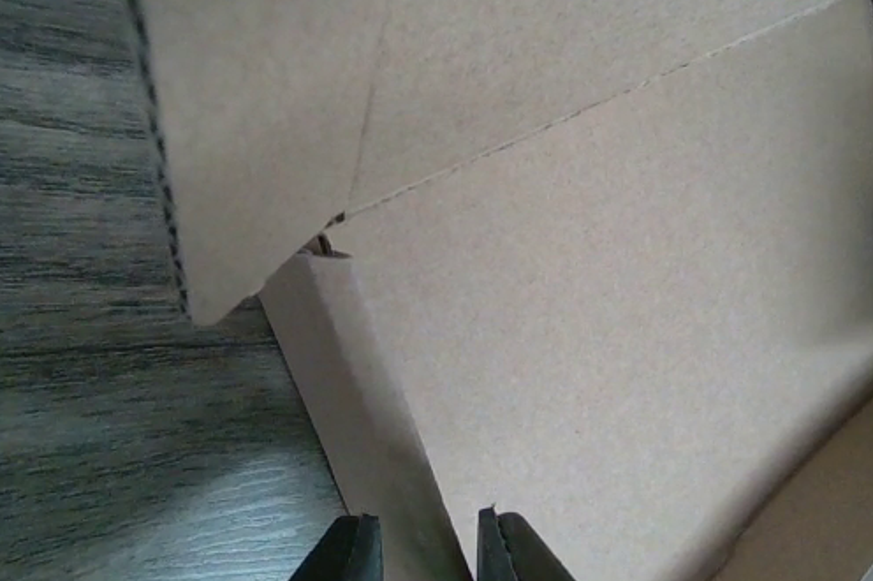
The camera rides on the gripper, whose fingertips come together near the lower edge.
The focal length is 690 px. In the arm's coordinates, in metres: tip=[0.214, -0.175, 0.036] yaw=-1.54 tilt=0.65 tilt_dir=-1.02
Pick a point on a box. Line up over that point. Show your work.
Box: pixel (581, 143)
Where the gripper would land: (417, 545)
Error right in the picture ~ 0.054 m
Error up in the picture ~ 0.060 m
Picture right, in the arm's axes = (cos(yaw), sin(yaw)) = (cos(-1.54), sin(-1.54)) = (0.031, -1.000)
Picture up, in the arm's axes = (-sin(yaw), cos(yaw)) = (1.000, 0.031)
Move = error right * picture right + error up * picture up = 0.054 * (0.031, -1.000) + 0.060 * (1.000, 0.031) = (0.062, -0.052) m
Goal = tip + move = (0.214, -0.175) + (0.062, -0.052) = (0.276, -0.227) m
Length of the move = sqrt(0.062**2 + (-0.052)**2) = 0.081 m
Lined up already (within 0.02 m)? 0.081 >= 0.02, so no
